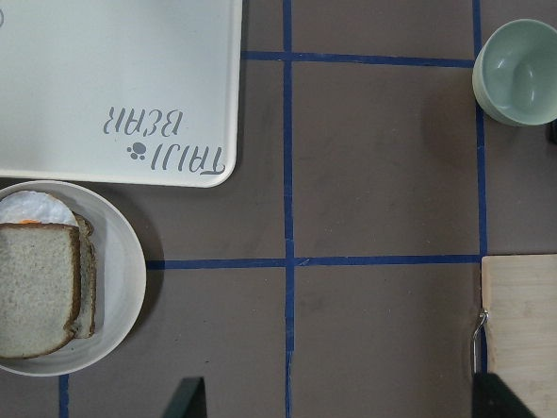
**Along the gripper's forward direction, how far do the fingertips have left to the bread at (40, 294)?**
Around 278 millimeters to go.

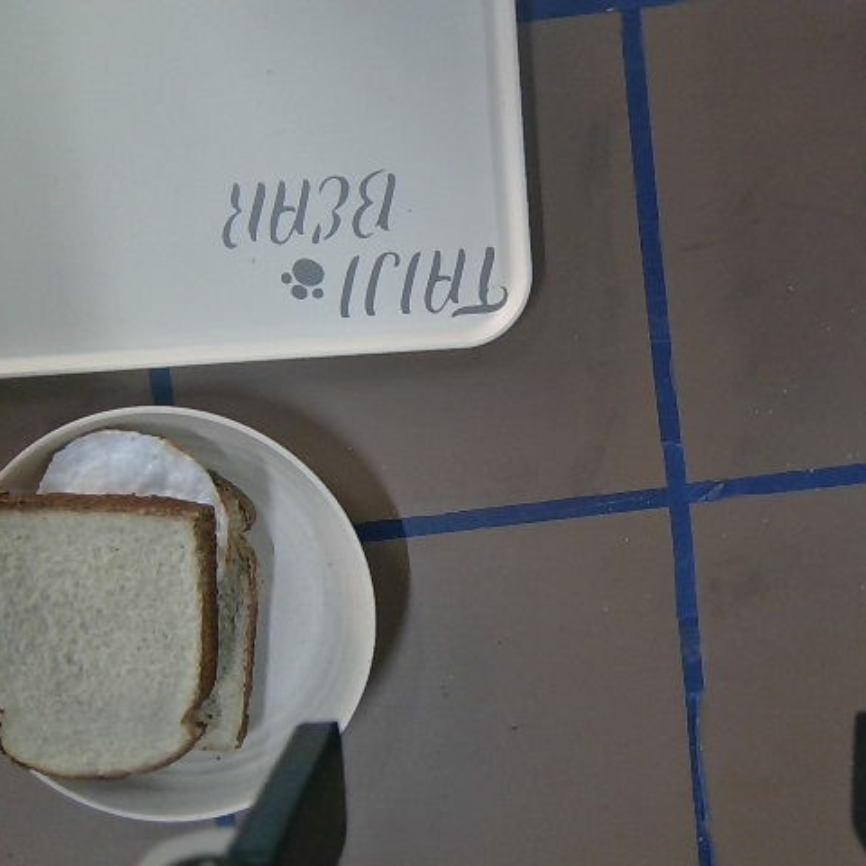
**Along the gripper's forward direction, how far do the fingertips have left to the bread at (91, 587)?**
Around 211 millimeters to go.

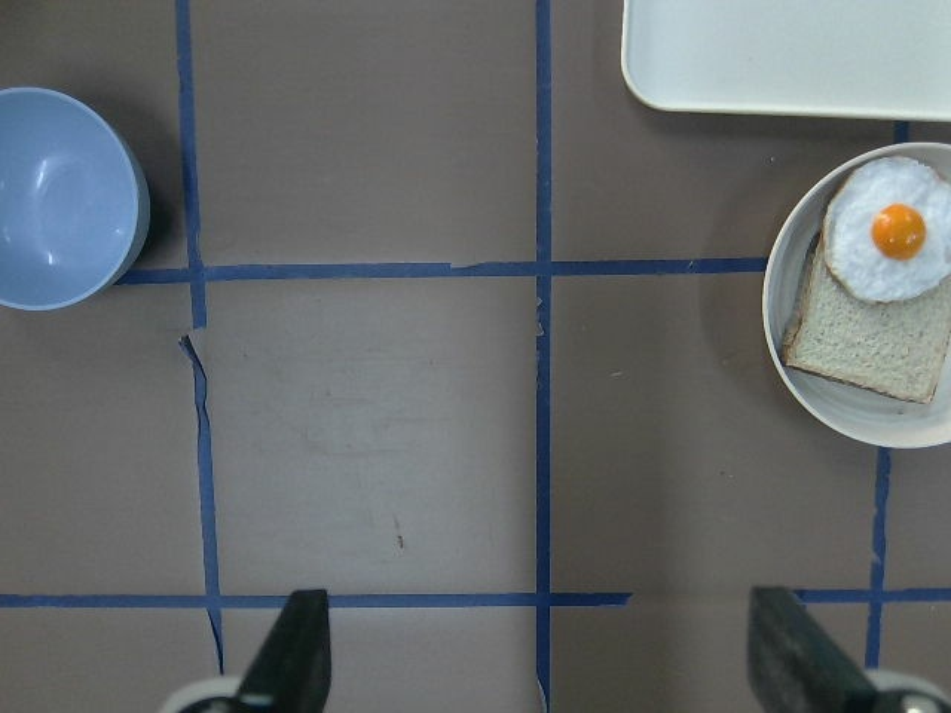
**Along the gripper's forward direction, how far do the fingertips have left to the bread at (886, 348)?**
Around 303 millimeters to go.

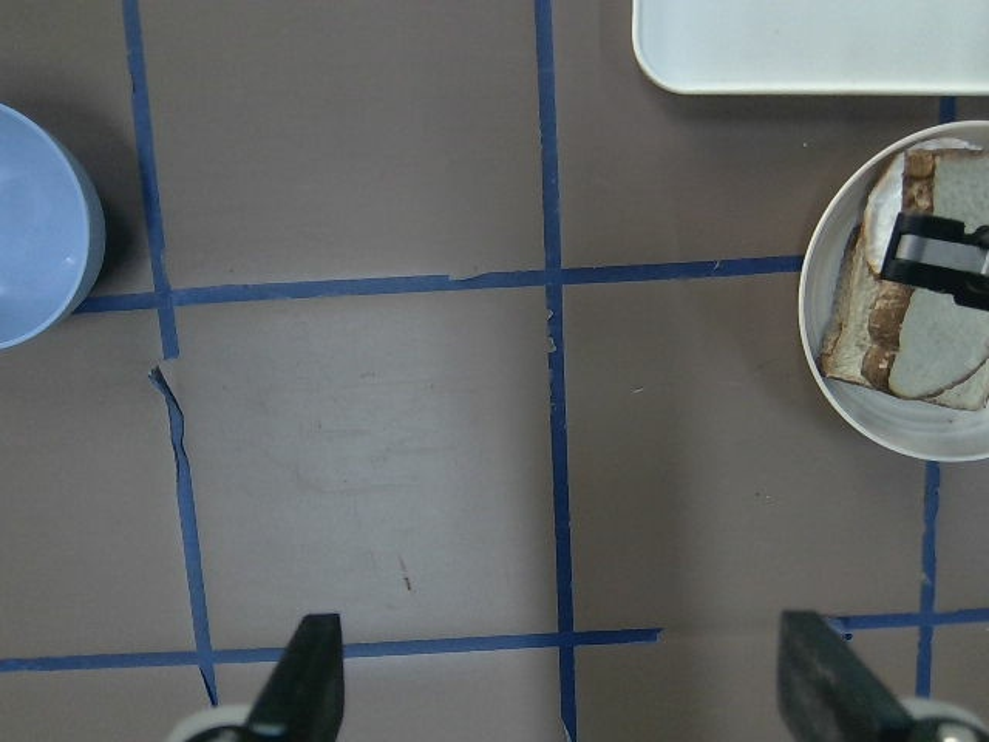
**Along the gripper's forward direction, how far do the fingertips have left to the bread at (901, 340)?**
Around 248 millimeters to go.

